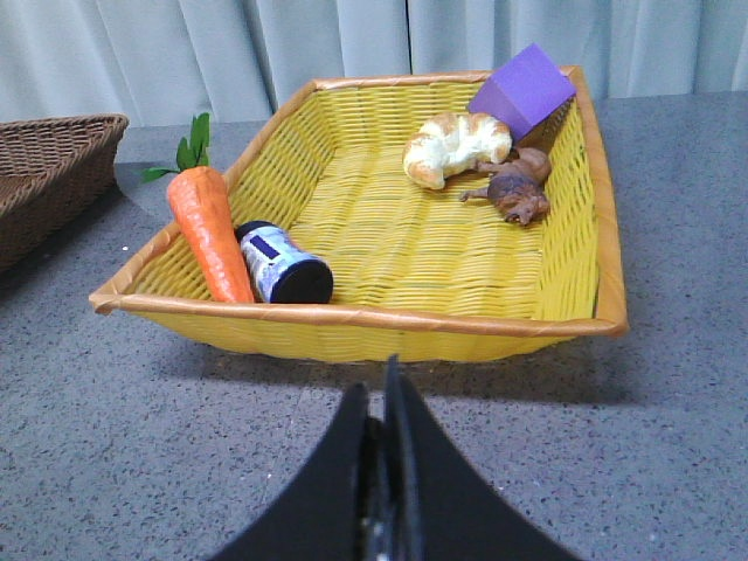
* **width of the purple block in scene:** 6.9 centimeters
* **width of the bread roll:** 5.5 centimeters
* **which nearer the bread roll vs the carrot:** the carrot
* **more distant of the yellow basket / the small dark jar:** the small dark jar
